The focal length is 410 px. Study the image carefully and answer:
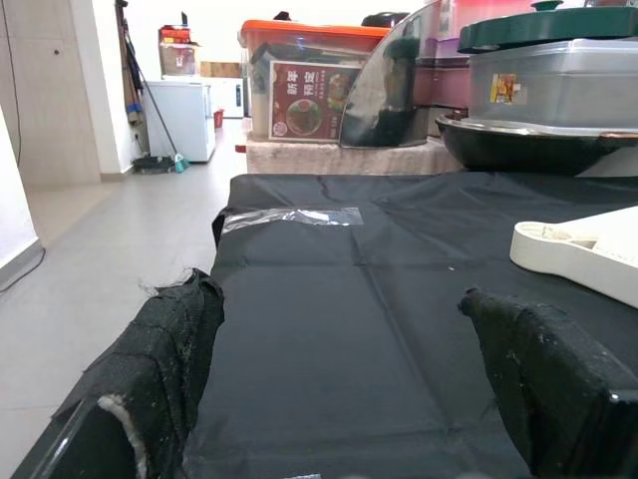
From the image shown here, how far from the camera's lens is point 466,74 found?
99.8 centimetres

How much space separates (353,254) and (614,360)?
35.0cm

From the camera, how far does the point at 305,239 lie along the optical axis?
0.441m

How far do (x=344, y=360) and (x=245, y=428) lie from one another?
7.9 cm

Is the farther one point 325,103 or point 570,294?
point 325,103

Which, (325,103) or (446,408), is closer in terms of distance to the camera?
(446,408)

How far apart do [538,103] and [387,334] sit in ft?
2.105

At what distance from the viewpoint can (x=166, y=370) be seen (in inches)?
2.78

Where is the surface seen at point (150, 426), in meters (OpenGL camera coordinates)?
(-0.028, -0.031, -0.066)

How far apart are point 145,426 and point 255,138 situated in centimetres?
103.6

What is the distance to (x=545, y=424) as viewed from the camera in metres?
0.072

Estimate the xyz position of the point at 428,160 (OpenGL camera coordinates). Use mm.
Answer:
(274, 199, -1058)

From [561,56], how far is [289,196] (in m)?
0.512

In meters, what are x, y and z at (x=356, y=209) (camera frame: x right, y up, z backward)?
(0.044, 0.037, -0.544)

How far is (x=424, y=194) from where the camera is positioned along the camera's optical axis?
626 mm

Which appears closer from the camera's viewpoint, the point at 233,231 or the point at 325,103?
the point at 233,231

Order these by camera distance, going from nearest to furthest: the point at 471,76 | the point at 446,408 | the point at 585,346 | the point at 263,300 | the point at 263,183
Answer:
the point at 585,346
the point at 446,408
the point at 263,300
the point at 263,183
the point at 471,76

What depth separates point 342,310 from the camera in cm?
31.9

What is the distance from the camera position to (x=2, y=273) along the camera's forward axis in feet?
5.322

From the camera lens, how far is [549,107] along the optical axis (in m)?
0.716

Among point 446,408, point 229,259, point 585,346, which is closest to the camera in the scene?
point 585,346

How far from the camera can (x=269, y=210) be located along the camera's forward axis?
1.723 ft

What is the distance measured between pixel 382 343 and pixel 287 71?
0.849 metres
